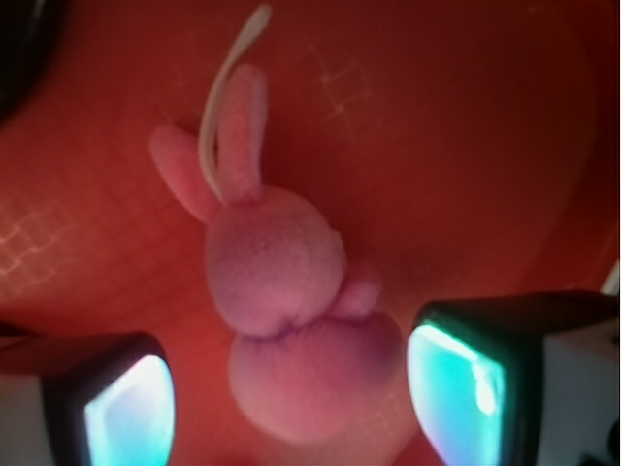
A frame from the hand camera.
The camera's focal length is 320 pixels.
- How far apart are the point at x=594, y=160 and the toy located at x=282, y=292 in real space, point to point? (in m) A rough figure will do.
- I get 0.11 metres.
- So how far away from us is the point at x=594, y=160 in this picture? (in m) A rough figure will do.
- The camera is 0.09 metres from the point at x=594, y=160.
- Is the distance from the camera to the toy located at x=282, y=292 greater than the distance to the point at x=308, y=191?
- no
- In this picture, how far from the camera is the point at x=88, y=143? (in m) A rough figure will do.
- Somewhere near 0.08 metres.
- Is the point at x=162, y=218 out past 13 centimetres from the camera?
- no
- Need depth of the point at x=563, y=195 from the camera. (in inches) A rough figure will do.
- I'd estimate 4 inches.
